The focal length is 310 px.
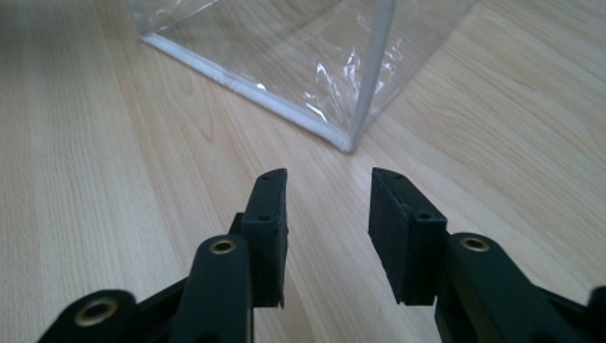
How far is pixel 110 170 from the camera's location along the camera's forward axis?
18.6 centimetres

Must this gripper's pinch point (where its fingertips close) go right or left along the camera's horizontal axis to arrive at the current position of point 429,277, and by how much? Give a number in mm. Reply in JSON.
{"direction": "right", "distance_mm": 22}

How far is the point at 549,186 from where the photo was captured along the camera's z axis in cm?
18.4

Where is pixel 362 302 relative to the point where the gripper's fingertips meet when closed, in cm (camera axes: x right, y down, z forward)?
(2.0, 5.6, 3.5)

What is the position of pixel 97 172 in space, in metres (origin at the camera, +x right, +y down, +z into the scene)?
(-0.123, 0.001, 0.186)

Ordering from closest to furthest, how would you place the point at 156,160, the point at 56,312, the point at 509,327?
1. the point at 509,327
2. the point at 56,312
3. the point at 156,160

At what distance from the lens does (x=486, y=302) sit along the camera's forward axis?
0.173 feet

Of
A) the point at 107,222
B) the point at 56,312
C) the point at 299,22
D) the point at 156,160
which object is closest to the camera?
the point at 56,312

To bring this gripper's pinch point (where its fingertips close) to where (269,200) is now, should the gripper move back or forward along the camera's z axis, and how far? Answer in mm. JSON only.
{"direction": "back", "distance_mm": 31}

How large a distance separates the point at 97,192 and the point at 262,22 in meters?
0.19

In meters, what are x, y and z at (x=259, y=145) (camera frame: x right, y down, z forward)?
(-0.027, -0.017, 0.198)

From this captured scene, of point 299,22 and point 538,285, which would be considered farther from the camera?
point 299,22

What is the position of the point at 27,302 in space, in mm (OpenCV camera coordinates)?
(-129, 61, 145)

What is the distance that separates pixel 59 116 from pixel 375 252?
0.22m

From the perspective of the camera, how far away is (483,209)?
17.5 centimetres

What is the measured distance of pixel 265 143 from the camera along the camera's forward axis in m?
0.20

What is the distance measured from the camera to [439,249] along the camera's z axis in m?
0.07

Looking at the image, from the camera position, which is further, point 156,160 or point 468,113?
point 468,113

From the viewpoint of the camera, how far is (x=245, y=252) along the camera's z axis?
0.07m

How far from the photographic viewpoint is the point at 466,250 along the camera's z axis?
6.6 cm

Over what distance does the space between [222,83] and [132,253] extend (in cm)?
13.2

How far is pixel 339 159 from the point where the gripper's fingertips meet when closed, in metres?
0.08

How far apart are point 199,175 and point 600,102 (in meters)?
0.28

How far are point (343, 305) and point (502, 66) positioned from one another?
226mm

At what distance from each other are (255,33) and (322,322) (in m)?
0.23

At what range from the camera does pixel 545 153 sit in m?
0.20
